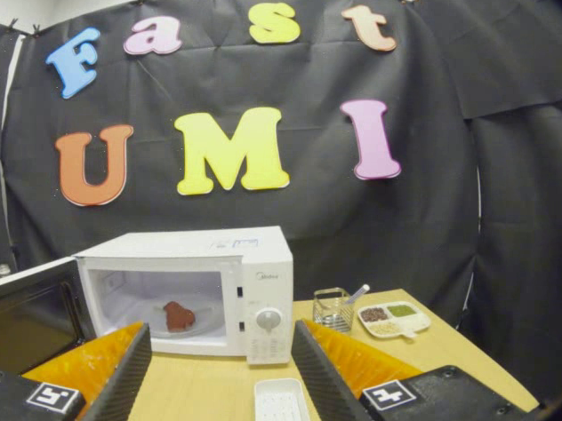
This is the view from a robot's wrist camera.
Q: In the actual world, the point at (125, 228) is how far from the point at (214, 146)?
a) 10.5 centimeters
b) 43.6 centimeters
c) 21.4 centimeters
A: b
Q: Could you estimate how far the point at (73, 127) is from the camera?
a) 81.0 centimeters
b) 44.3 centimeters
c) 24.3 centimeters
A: a
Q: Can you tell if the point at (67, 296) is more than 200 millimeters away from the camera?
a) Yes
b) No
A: a
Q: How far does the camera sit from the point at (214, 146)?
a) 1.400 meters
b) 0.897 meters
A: b
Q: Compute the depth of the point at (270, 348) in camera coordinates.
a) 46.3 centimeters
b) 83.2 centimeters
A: a
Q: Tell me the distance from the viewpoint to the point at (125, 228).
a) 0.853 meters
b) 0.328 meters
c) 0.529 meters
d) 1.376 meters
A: a
